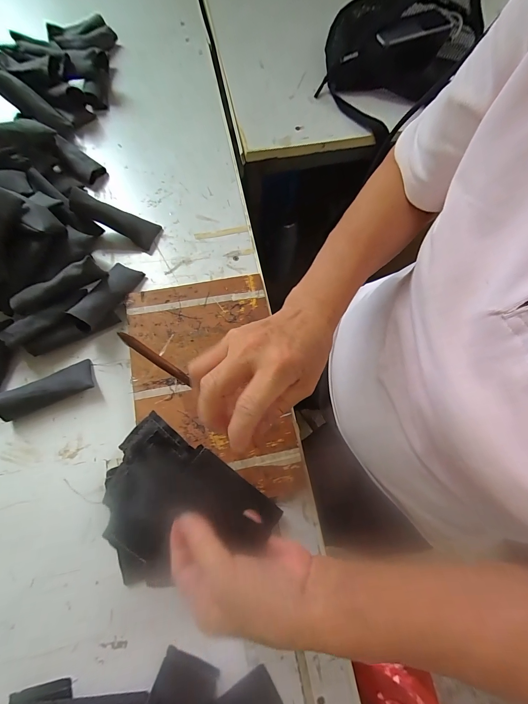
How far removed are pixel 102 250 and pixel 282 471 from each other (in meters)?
0.38

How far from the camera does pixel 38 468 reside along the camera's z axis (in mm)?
327

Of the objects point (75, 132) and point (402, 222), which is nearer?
point (402, 222)

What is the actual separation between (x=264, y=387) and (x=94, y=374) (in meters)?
0.27

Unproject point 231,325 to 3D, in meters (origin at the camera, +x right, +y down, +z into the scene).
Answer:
(-0.042, -0.032, 0.377)

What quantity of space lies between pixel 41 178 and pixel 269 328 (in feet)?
1.28

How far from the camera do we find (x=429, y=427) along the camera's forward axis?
0.25m

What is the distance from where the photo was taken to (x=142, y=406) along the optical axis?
1.122 feet

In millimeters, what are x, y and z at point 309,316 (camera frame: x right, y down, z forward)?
(35, -27, 236)

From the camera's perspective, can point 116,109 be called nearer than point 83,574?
No

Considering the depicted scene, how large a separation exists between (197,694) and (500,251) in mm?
439

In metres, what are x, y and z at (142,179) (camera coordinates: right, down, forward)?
(-0.183, -0.256, 0.445)

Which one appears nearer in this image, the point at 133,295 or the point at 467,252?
the point at 467,252

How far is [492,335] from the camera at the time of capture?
19.0 cm

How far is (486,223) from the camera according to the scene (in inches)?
7.76

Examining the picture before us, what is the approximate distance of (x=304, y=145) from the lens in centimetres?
47.9

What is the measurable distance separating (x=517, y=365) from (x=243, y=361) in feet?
0.54

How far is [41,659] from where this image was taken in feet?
0.91

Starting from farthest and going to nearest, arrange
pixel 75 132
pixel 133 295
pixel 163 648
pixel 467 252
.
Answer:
1. pixel 75 132
2. pixel 133 295
3. pixel 163 648
4. pixel 467 252

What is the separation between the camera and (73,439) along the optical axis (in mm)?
340

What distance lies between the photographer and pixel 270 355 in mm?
195

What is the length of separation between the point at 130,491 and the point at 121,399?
106 millimetres

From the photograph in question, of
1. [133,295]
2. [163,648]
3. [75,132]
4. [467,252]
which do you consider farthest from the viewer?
[75,132]
